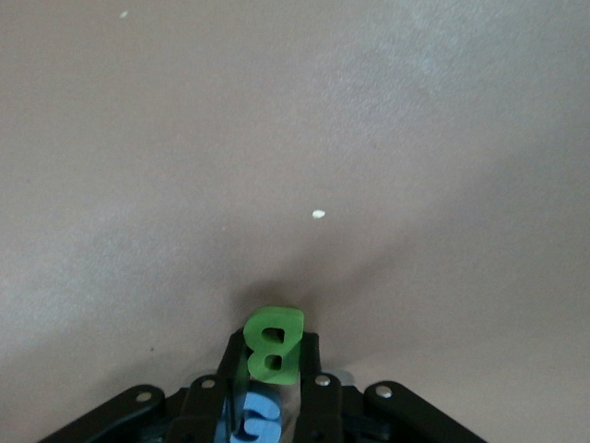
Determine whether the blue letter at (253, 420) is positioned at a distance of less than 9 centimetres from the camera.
no
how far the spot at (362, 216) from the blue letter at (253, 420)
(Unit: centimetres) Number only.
9.7
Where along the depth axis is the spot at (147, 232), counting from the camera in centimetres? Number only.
15.2
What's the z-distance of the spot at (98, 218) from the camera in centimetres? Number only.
15.2
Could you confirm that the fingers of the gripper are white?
No, they are black.
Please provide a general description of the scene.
A black gripper at the bottom of the view has a green letter resembling a B between its fingertips, with a blue letter-like piece just below it. Beyond the gripper is a mostly bare, greyish-beige surface with a few small white specks and soft shadows.
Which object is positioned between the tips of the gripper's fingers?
A green letter.
